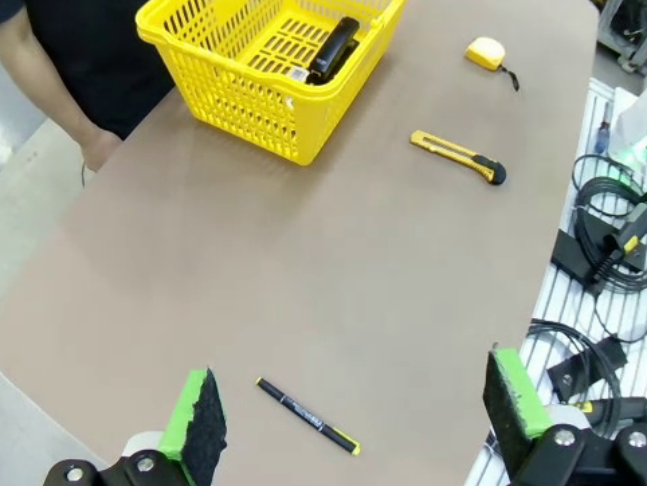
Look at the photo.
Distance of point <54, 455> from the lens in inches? 47.8
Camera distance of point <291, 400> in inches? 19.8
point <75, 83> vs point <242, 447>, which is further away point <75, 83>
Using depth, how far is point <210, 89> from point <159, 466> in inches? 20.2
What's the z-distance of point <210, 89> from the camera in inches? 21.5
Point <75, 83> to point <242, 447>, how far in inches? 24.1
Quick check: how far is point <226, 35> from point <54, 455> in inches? 50.8
